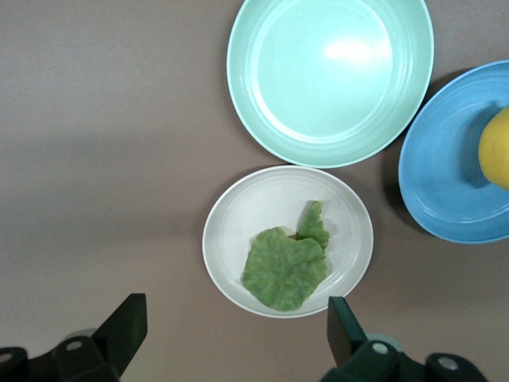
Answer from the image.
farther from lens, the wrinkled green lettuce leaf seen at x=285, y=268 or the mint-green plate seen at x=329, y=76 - the wrinkled green lettuce leaf
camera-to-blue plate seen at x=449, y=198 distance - 14.0 inches
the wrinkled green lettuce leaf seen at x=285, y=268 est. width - 3.8 inches
